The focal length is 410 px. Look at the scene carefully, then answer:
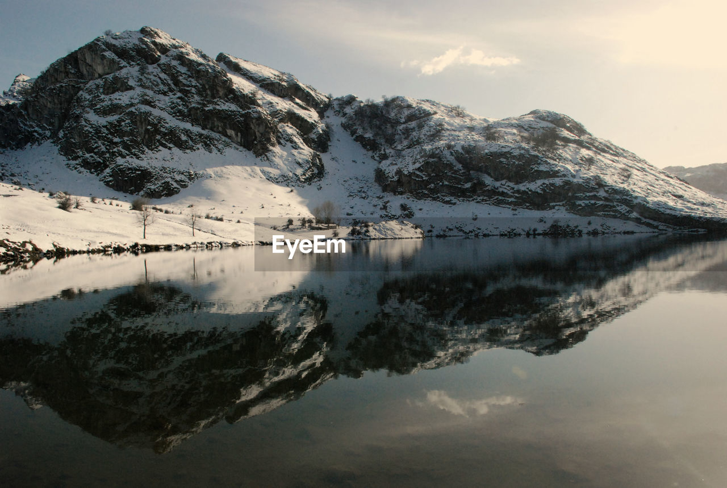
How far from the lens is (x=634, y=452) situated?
585 centimetres

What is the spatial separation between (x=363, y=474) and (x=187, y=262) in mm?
34227

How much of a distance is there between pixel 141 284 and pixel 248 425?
737 inches

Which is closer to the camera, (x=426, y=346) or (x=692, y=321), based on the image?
(x=426, y=346)

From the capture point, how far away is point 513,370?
30.1ft

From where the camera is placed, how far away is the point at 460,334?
12031 millimetres

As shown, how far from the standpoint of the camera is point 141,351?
10.7 metres

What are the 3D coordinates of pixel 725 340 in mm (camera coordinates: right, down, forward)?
(10212, 2711, 11492)

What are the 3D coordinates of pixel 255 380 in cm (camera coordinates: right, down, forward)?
(-227, 288, 856)

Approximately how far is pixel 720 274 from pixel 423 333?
2286 centimetres

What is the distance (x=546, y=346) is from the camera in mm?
10867

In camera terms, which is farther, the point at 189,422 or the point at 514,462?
the point at 189,422

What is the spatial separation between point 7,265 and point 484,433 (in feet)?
133

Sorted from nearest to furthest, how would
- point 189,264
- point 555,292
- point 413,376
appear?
point 413,376
point 555,292
point 189,264

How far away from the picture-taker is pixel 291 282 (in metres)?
23.0

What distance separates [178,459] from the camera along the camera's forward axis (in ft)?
18.8

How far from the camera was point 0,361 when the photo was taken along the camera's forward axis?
1009 centimetres

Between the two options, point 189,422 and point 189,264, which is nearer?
point 189,422

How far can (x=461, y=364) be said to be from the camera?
31.6 feet

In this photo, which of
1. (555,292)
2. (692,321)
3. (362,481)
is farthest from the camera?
(555,292)

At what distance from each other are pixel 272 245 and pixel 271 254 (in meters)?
20.6

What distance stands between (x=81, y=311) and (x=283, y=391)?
11.8 metres

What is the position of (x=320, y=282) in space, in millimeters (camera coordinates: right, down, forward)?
(-2436, 2194, 23109)
